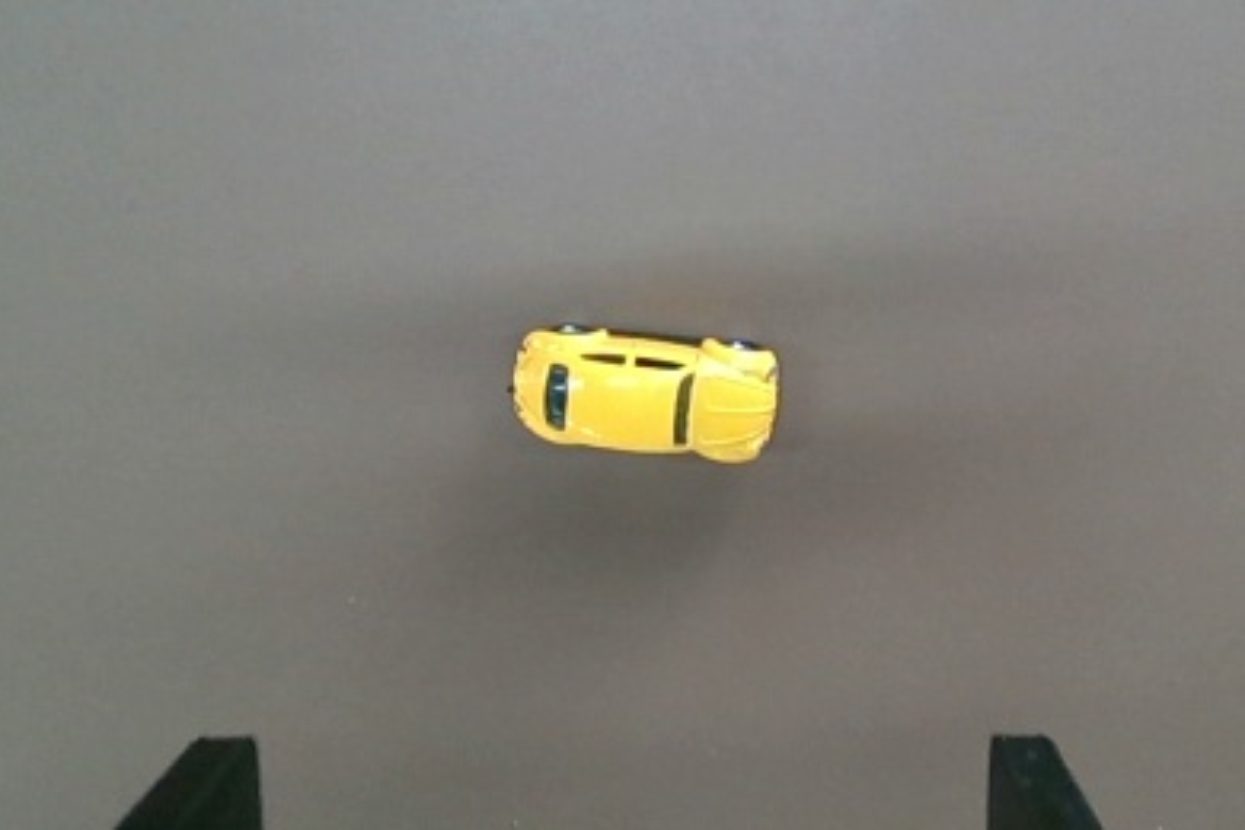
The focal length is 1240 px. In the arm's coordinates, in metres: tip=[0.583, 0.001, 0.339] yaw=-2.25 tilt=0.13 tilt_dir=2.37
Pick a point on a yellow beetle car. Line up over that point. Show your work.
Yellow beetle car: at (614, 391)
Where the gripper would land: (690, 265)
Error right in the picture ≈ -0.029 m
Error up in the picture ≈ -0.041 m
Picture right, in the arm's axes = (cos(yaw), sin(yaw)) = (cos(-2.25), sin(-2.25)) = (-0.628, -0.778)
Picture up, in the arm's axes = (-sin(yaw), cos(yaw)) = (0.778, -0.628)
Move = error right × picture right + error up × picture up = -0.029 × (-0.628, -0.778) + (-0.041) × (0.778, -0.628) = (-0.014, 0.048) m
New position = tip + move = (0.583, 0.001) + (-0.014, 0.048) = (0.569, 0.049) m
Length of the move = √((-0.014)² + 0.048²) = 0.050 m
Already lined up (within 0.02 m)? 0.050 ≥ 0.02, so no
